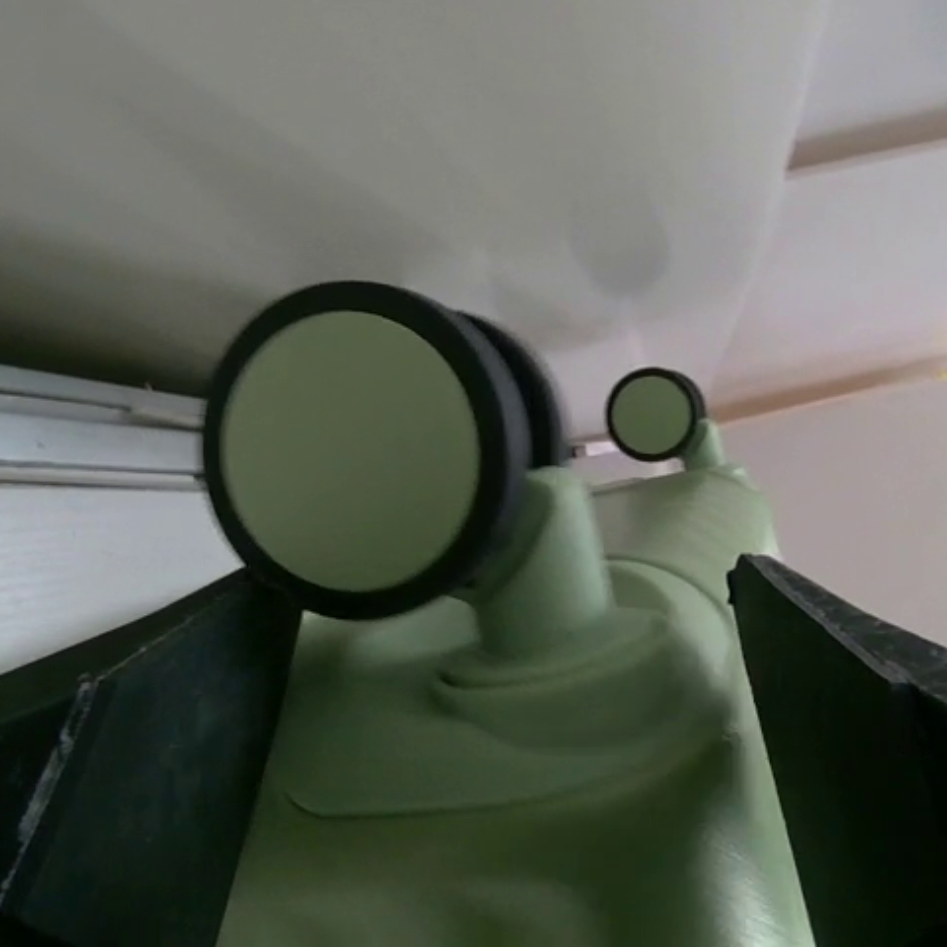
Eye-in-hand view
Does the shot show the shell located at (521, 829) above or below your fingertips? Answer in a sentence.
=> In the shot, the shell located at (521, 829) is below the fingertips.
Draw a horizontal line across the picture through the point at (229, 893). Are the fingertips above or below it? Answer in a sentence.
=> The fingertips appear above the point at (229, 893) in the picture.
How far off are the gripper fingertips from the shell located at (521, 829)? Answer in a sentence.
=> The Euclidean distance from the gripper fingertips to the shell located at (521, 829) is 1.8 in.
